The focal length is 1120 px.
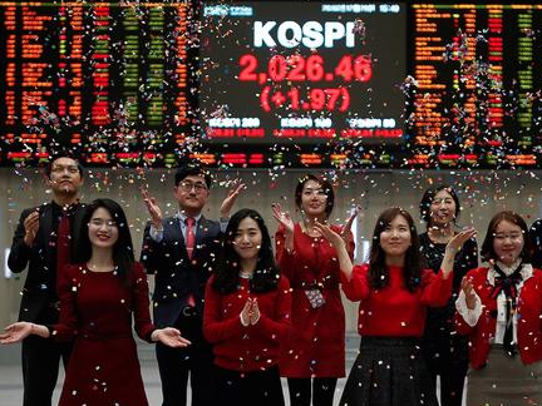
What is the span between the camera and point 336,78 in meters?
13.2

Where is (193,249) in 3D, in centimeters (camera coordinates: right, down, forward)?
(-40, 25, 585)

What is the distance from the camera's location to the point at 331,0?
1351 centimetres

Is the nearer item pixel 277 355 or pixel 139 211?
pixel 277 355

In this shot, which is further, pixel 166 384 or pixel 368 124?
pixel 368 124

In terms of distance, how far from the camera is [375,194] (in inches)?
602

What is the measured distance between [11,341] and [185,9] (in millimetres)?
8684

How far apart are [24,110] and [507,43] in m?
5.93

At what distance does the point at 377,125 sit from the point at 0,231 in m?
5.50

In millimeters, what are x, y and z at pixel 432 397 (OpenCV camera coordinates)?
(747, 903, 5165)

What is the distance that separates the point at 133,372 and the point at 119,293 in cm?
37

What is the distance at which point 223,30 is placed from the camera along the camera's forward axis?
43.8 feet

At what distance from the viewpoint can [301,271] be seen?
575 cm

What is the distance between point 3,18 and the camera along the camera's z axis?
13800 mm

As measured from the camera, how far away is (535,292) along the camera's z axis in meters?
5.27

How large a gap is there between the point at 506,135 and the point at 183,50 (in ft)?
13.0

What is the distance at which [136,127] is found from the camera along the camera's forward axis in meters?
13.5

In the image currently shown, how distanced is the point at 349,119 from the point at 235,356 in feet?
27.4

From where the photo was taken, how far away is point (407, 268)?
17.3 feet

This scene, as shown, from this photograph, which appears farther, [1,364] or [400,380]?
[1,364]

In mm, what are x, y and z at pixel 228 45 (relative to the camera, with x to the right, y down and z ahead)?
(-501, -1878, 13424)
